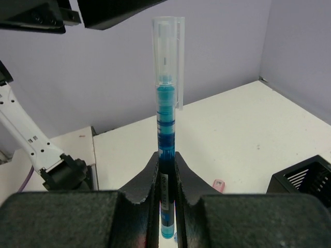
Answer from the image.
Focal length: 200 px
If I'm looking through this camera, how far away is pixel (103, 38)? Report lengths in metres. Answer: Roughly 0.594 metres.
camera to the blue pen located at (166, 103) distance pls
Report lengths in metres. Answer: 0.097 metres, roughly.
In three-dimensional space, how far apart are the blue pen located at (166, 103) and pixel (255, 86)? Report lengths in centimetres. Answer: My estimate is 82.1 centimetres.
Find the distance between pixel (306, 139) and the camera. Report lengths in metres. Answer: Around 0.584 metres.
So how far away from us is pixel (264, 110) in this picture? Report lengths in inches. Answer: Looks like 27.7 inches.
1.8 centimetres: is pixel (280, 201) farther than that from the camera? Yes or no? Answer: yes
